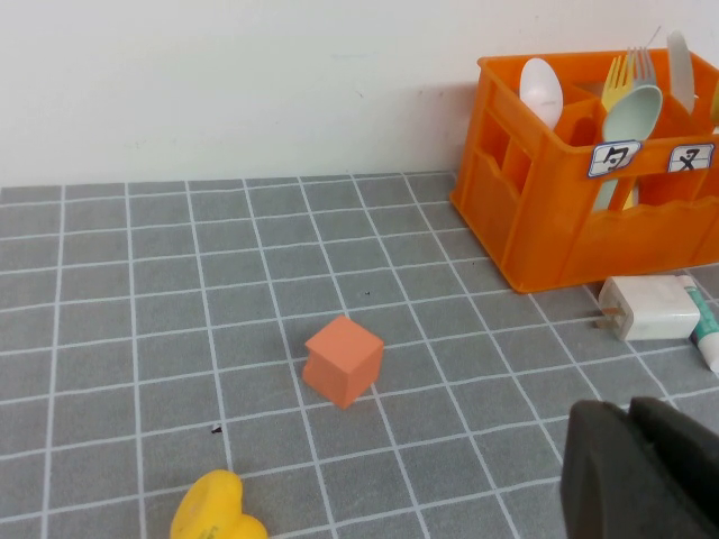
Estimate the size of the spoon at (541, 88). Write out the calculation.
Physical size ~ 4.3 cm
Endpoints: (522, 70), (562, 109)
Size in pixels = sqrt((562 - 522)**2 + (109 - 70)**2) = 56 px
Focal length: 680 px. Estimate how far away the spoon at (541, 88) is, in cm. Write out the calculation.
Depth = focal length * physical size / size in pixels = 680 * 4.3 / 56 = 52.2 cm
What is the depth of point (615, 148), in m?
0.465
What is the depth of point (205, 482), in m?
0.360
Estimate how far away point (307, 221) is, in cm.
60.5
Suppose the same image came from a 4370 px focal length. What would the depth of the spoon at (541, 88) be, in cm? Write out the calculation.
Depth = focal length * physical size / size in pixels = 4370 * 4.3 / 56 = 335.6 cm
